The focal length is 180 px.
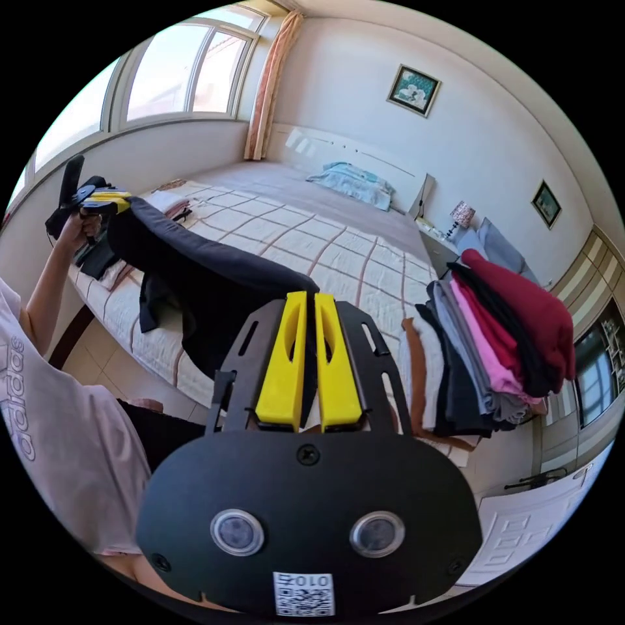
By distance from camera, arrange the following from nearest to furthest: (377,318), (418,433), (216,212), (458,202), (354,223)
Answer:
(418,433)
(377,318)
(216,212)
(354,223)
(458,202)

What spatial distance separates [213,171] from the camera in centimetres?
113.2

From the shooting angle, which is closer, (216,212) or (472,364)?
(472,364)

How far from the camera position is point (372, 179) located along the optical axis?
143.0 centimetres

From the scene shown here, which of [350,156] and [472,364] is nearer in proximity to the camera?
[472,364]

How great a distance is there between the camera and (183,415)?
0.69 m

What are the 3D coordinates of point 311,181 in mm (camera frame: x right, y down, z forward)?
(-13, -1247, 1396)

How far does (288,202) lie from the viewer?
93.9 centimetres

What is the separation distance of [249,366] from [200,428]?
0.41m

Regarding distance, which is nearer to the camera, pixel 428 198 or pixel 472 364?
pixel 472 364

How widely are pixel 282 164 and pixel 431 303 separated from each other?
221.0 cm

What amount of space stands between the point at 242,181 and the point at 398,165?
5.172 ft

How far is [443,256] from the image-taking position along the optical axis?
5.271 feet

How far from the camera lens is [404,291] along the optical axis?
679 mm

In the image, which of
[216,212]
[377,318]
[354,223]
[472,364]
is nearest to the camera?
[472,364]

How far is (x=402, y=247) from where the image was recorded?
95.2 centimetres

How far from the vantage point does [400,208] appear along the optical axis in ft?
5.35

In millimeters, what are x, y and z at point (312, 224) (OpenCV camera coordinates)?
(-1, -456, 821)

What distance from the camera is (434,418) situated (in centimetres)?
26.9

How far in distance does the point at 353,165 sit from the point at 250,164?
108.3 centimetres

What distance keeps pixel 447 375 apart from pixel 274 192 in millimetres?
1285

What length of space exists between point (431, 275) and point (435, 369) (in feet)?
2.43

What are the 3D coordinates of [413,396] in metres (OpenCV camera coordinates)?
(0.221, 0.173, 0.342)
